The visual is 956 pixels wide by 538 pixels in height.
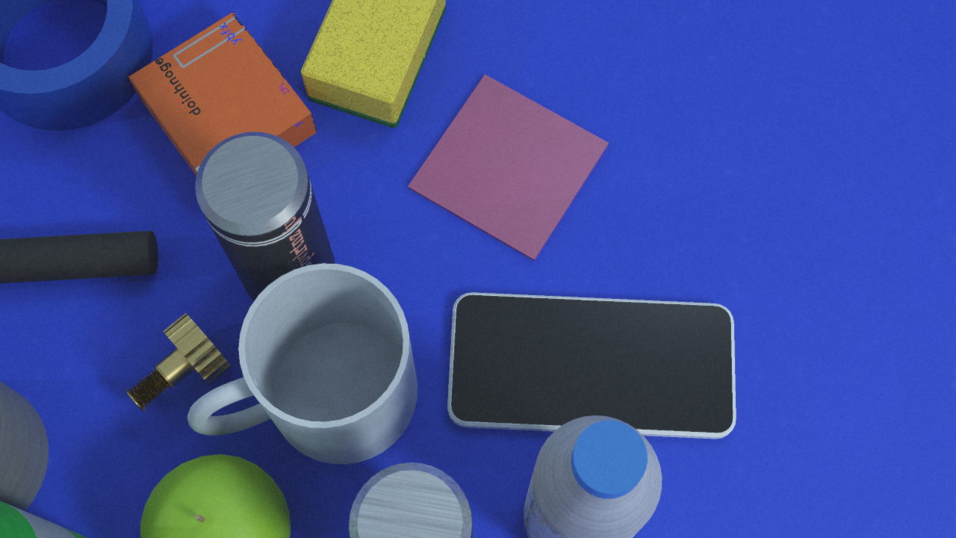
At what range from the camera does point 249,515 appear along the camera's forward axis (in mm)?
602

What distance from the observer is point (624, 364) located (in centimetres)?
68.4

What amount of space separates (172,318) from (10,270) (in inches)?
3.58

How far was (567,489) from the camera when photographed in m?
0.526

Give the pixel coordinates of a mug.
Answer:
(321,366)

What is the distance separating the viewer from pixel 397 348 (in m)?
0.691

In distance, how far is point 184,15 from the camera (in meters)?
0.763

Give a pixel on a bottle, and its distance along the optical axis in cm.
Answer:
[593, 482], 49.8 cm

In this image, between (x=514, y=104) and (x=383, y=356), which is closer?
(x=383, y=356)

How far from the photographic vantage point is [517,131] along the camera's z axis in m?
0.735

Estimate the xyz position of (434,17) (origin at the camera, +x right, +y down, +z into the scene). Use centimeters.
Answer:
(-2.6, -14.9, 73.8)

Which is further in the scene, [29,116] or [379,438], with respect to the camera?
[29,116]

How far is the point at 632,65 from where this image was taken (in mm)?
753

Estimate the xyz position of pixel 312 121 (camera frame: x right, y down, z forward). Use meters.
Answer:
(-0.096, -0.086, 0.722)

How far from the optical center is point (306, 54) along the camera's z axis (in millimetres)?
755

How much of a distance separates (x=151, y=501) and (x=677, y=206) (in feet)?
1.096

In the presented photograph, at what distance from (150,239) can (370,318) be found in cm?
13.3

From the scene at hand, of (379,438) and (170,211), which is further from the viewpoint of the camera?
(170,211)

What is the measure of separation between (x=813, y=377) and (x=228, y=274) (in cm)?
33.4
